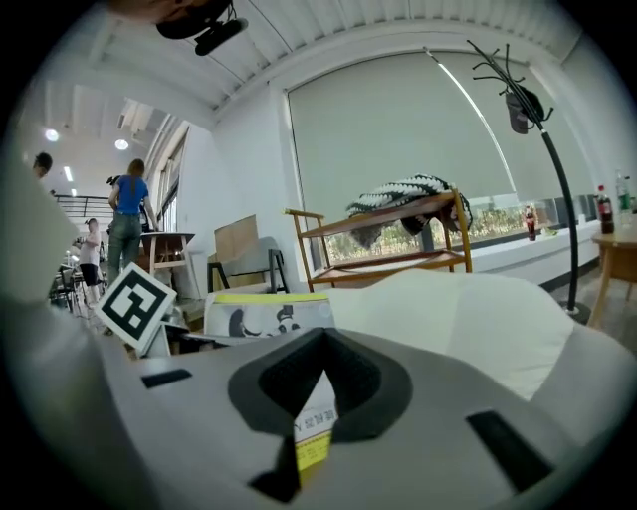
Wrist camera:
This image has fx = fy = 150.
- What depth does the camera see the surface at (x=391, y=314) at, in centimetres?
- The camera is 33 centimetres from the surface at (x=391, y=314).
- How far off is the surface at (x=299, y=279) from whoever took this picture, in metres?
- About 1.14 metres from the camera.
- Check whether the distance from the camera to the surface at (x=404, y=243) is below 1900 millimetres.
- Yes
